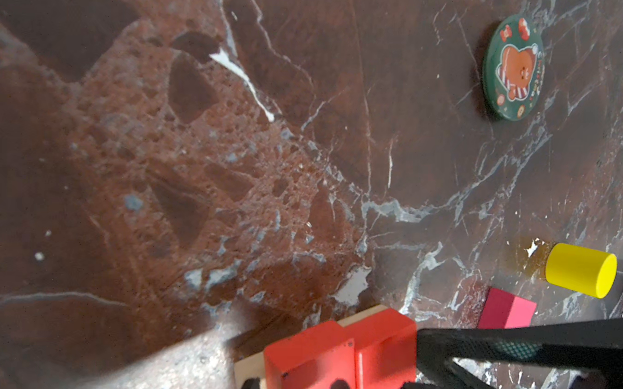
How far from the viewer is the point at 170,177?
0.319ft

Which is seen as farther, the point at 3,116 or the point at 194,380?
the point at 194,380

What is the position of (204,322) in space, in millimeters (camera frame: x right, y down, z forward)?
(-38, 43, 107)

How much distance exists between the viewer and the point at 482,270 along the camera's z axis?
0.633 feet

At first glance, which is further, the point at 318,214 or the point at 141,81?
the point at 318,214

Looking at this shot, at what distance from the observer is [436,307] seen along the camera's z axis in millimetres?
174

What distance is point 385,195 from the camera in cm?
14.5

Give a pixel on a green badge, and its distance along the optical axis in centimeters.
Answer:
[513,67], 17.0 centimeters

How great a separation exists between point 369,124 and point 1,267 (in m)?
0.13

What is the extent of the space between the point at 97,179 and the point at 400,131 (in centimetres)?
11.9

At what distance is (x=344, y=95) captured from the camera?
0.419 ft

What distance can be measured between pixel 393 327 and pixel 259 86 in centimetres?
9.7

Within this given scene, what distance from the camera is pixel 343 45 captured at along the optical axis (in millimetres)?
125

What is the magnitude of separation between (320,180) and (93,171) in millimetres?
76

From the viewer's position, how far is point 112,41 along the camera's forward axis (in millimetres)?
87

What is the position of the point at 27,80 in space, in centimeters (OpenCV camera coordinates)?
(-7.2, -2.7, 7.8)

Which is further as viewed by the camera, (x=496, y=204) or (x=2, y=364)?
(x=496, y=204)

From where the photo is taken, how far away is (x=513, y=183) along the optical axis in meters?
0.20
